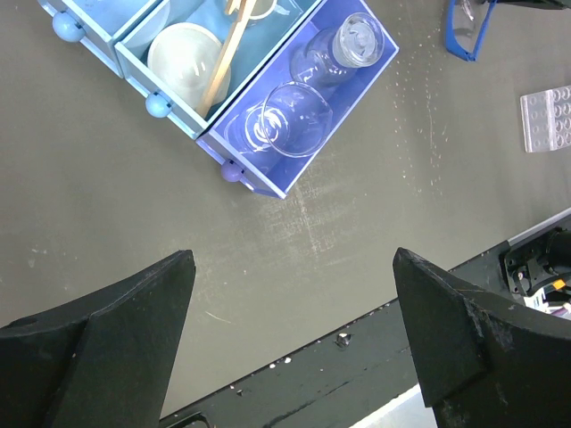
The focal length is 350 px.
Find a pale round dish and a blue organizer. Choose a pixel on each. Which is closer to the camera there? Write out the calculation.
Pale round dish: pixel (185, 49), depth ≈ 27.3 cm
Blue organizer: pixel (94, 22), depth ≈ 21.0 cm
Comparison: 21.0 < 27.3
Answer: blue organizer
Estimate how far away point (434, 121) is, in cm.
40.8
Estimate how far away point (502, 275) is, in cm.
47.1
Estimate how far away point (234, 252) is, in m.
0.34
